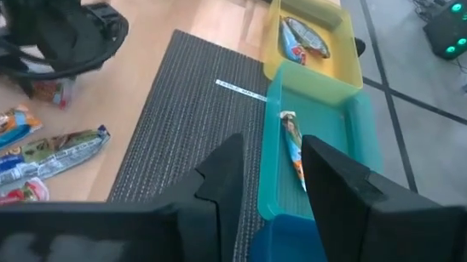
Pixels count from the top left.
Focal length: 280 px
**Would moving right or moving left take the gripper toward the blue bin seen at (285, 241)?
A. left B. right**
B

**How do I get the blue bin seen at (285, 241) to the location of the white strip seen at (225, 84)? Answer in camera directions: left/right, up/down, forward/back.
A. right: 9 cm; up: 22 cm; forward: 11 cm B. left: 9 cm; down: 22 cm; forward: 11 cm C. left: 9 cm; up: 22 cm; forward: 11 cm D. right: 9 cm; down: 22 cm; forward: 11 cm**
C

